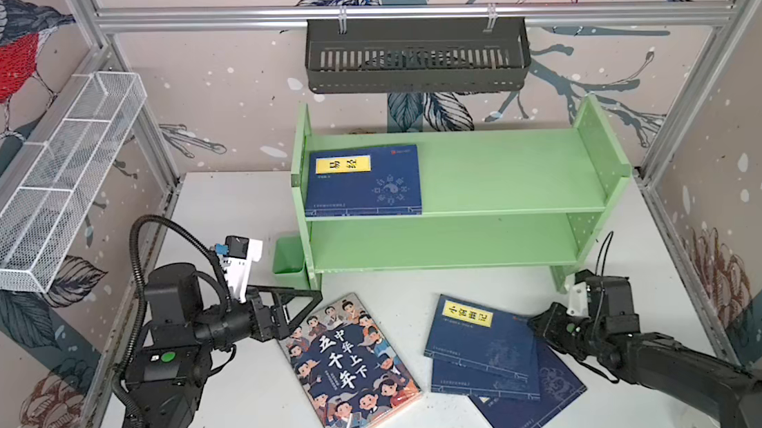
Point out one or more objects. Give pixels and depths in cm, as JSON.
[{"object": "illustrated Chinese history book", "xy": [356, 382], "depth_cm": 87.0}, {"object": "dark hanging perforated basket", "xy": [369, 54], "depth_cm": 107.7}, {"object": "white wire mesh tray", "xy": [54, 204], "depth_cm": 76.3}, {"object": "dark blue bottom book", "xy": [515, 420], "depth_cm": 84.5}]
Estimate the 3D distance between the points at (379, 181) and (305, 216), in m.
0.135
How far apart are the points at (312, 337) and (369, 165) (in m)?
0.339
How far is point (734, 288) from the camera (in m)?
0.968
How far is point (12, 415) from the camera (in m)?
0.770
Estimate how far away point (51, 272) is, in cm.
68.5
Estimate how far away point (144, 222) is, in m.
0.632
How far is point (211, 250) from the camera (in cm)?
68.6
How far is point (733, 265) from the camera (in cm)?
96.5
